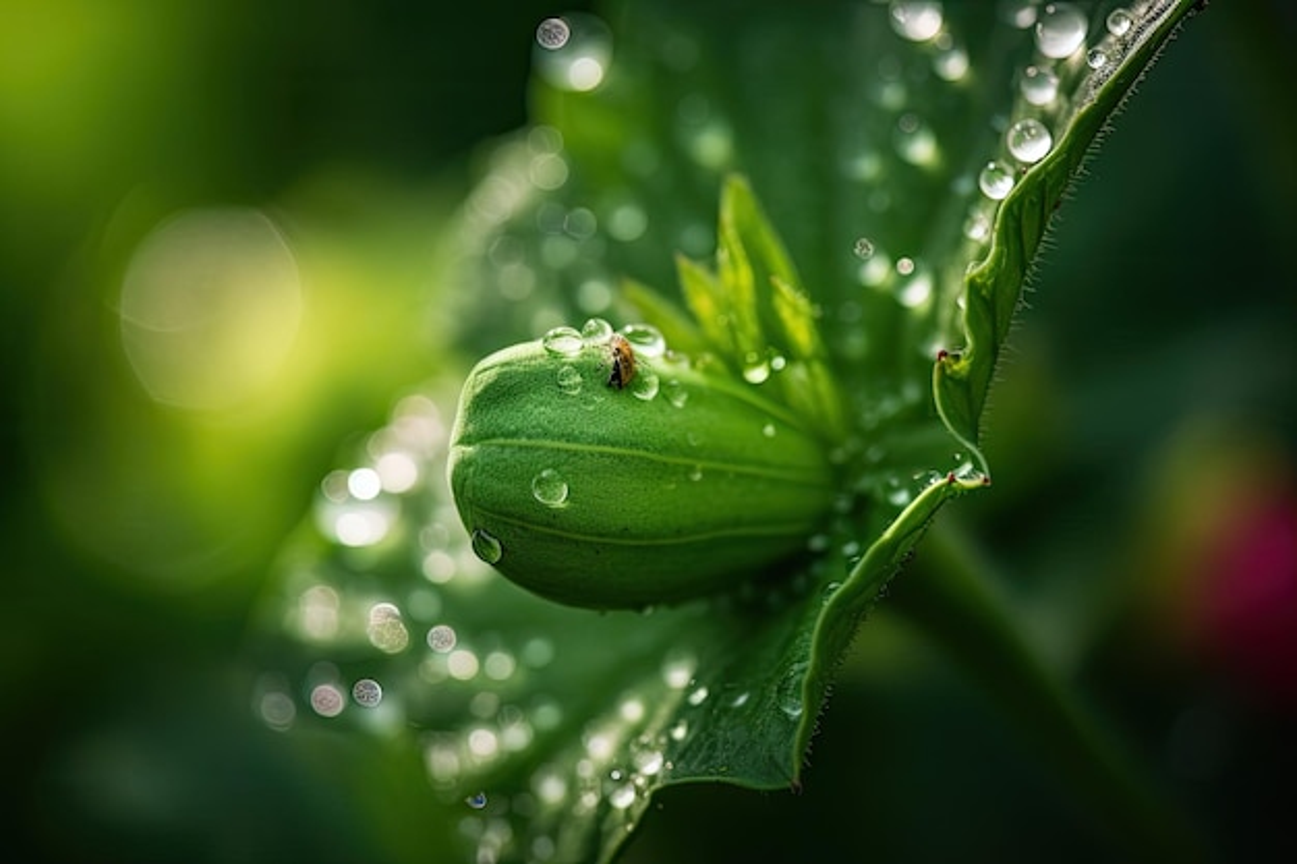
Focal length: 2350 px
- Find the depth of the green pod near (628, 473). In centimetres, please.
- 17.5cm
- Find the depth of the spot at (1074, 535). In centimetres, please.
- 24.2cm
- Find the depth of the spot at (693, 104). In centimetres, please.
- 22.9cm
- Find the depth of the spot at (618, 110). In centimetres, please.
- 23.0cm
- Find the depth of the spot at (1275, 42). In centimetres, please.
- 22.6cm
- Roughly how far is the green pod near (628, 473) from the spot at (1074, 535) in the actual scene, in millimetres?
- 81mm
